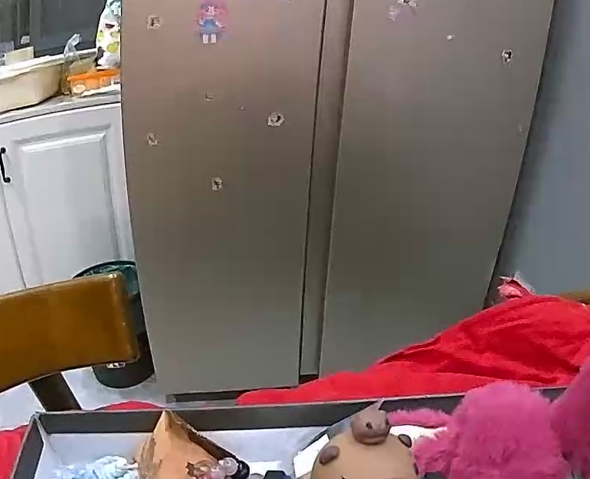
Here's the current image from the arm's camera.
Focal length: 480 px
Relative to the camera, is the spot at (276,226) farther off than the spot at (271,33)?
yes
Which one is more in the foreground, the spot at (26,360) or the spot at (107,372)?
the spot at (26,360)
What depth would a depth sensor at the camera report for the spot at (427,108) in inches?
38.0 in
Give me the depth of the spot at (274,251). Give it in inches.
42.1 in
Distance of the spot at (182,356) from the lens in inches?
45.9 in
